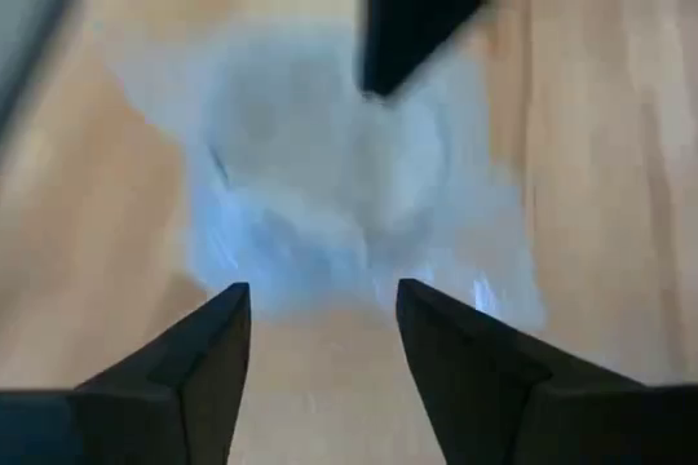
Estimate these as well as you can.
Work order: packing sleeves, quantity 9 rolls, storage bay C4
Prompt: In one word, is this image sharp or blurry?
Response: Blurry

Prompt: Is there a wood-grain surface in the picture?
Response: Yes, there is.

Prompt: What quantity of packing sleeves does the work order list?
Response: 9 rolls

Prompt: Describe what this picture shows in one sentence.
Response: Two black gripper jaws point toward a pale, see-through, plastic-like sheet on a light wooden surface, with another dark pointed shape at the top.

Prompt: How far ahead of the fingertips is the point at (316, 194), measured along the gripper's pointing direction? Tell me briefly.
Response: 15.8 centimeters.

